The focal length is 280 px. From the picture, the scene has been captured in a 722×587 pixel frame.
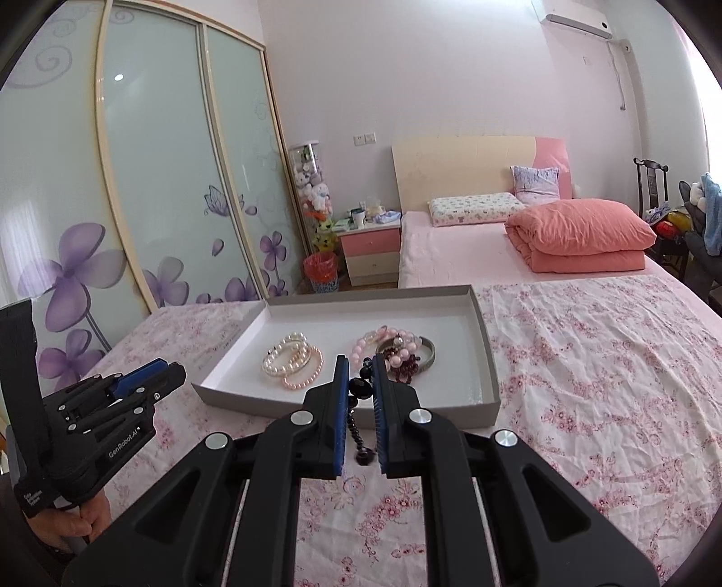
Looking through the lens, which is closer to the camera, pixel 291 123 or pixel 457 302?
pixel 457 302

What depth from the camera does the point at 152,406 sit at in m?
0.132

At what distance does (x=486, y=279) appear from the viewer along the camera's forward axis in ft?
3.410

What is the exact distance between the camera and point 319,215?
213.1cm

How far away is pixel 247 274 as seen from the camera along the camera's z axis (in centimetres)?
162.6

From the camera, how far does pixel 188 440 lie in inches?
9.27

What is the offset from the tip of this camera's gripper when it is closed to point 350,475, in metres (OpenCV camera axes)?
(-0.009, 0.111, 0.062)

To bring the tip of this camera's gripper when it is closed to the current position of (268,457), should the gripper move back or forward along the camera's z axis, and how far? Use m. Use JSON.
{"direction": "back", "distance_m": 0.069}

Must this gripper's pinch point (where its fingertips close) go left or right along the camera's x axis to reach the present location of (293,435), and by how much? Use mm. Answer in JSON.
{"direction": "left", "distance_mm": 20}

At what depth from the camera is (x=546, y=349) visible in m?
0.257

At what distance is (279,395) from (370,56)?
7.847ft

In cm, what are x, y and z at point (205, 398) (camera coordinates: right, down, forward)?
(-18.2, 12.4, 27.5)

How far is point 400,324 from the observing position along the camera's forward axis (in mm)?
365

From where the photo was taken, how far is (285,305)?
43.9cm

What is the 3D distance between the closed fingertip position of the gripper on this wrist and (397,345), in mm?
192

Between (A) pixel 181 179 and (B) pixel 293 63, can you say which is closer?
(A) pixel 181 179

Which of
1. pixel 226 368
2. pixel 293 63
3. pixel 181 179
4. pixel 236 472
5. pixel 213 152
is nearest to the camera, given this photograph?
pixel 236 472

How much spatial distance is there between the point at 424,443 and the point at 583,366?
10.67 inches

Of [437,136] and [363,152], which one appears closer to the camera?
[437,136]

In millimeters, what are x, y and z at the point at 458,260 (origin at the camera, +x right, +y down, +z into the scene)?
(456, -150, 1229)

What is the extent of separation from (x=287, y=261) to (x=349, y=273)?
491 mm

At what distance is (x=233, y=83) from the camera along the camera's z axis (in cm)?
136.2

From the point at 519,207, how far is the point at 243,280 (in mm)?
1798

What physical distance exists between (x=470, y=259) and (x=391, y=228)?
81.5cm

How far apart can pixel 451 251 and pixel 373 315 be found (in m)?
1.063

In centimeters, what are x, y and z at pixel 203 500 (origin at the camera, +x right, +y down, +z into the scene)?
(-3.6, 4.8, 4.4)

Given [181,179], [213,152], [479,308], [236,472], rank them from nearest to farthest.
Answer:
1. [236,472]
2. [479,308]
3. [181,179]
4. [213,152]
